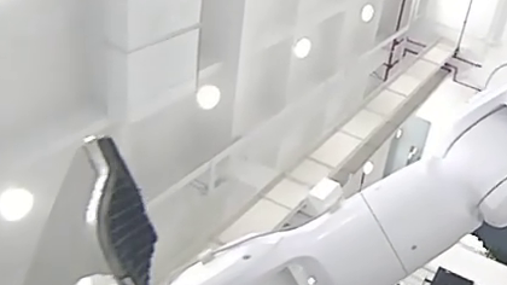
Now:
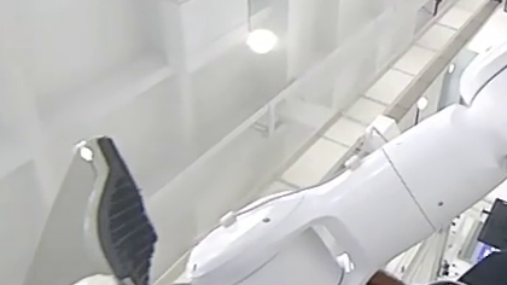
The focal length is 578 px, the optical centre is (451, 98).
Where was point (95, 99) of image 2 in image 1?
[27, 148]
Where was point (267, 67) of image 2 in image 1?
[211, 122]
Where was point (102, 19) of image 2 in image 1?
[42, 66]
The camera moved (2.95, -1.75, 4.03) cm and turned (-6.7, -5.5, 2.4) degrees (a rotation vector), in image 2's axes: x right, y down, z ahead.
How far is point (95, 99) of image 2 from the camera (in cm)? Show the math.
Match in image 1: (27, 148)
Lens distortion: too large to triangulate
Depth by eye ≈ 402.6 cm
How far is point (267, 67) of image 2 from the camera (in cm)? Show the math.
Match in image 1: (211, 122)
Lens distortion: small
Without the rotation = (211, 122) rotated by (6.7, 5.5, -2.4) degrees = (273, 63)
Disparity in x = 273 − 267 = 6 px, too small to triangulate
Depth by eye ≈ 514.5 cm
